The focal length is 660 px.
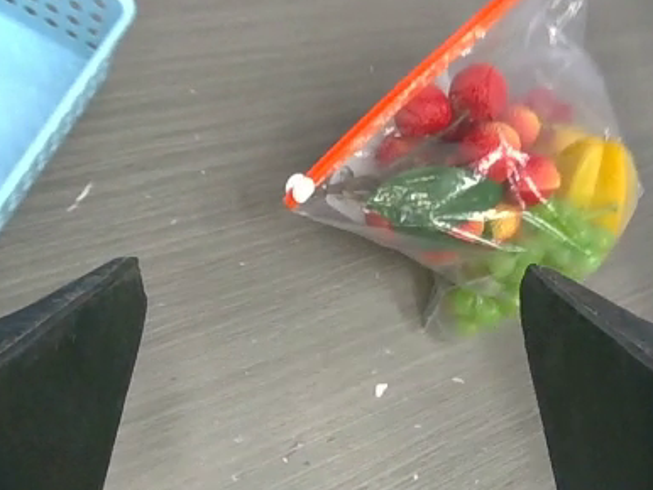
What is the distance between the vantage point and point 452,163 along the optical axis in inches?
16.13

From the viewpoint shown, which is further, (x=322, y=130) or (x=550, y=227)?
(x=322, y=130)

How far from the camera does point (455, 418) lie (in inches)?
19.27

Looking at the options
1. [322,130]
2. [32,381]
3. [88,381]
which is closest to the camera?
[32,381]

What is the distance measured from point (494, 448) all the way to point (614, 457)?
418mm

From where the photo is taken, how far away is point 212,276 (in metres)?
0.450

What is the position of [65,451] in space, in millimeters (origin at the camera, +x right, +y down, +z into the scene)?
(-42, 34, 111)

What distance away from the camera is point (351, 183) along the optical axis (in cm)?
41.7

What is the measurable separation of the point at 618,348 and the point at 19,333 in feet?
0.292

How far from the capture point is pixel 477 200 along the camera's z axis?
411 mm

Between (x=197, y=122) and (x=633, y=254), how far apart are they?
15.97 inches

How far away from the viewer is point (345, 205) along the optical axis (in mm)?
414

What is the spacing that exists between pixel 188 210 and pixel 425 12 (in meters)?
0.292

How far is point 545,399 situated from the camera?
134 millimetres

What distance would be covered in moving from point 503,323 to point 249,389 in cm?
21.1

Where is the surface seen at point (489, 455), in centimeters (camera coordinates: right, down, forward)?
(12.0, 15.3, 49.2)

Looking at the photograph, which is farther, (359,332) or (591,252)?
(359,332)

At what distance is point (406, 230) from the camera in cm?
41.8

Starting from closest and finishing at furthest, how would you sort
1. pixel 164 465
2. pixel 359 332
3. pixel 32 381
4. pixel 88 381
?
pixel 32 381 → pixel 88 381 → pixel 164 465 → pixel 359 332

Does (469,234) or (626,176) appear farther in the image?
(626,176)

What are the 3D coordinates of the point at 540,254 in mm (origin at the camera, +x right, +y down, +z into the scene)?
(143, 6, 441)

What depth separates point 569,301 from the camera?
0.120m

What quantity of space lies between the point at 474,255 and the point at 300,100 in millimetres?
183
